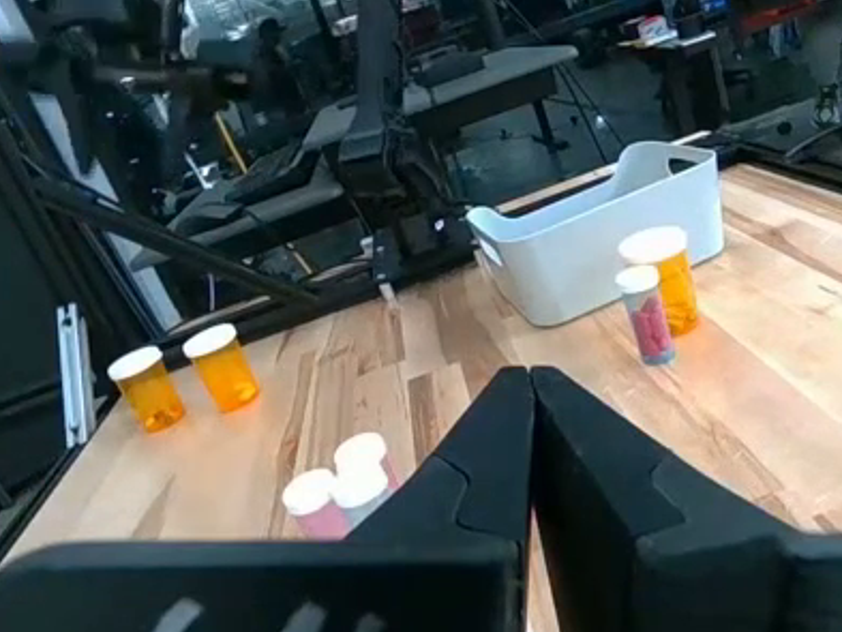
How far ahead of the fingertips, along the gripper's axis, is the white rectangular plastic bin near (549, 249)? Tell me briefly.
40 cm or so.

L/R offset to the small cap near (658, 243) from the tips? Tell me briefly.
Should be 12 cm to the right.

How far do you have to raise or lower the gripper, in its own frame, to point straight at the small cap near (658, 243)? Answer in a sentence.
The TCP, moving up or down in the end effector's frame to center on the small cap near (658, 243), needs to go 9 cm down.

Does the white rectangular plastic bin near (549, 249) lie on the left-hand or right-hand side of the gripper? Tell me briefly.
Should be right.

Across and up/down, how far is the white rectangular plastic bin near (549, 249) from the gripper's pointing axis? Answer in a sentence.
Shift 5 cm to the right and 11 cm down.

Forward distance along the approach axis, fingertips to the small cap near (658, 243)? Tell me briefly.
About 36 cm, forward only.

